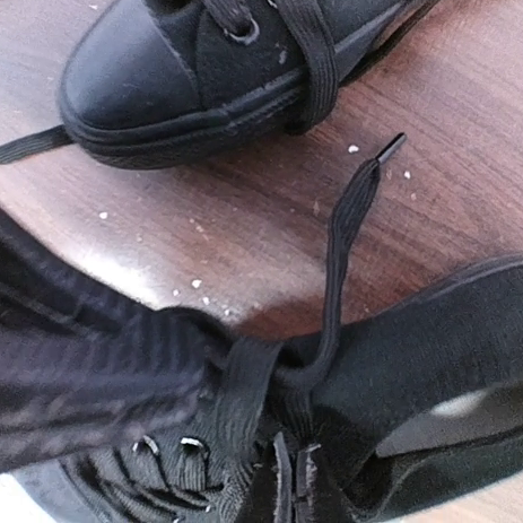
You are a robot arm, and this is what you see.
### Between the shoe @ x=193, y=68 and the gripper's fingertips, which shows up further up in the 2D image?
the shoe @ x=193, y=68

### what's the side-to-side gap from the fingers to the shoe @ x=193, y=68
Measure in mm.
left by 29

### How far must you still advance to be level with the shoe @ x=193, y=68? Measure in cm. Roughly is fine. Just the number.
5

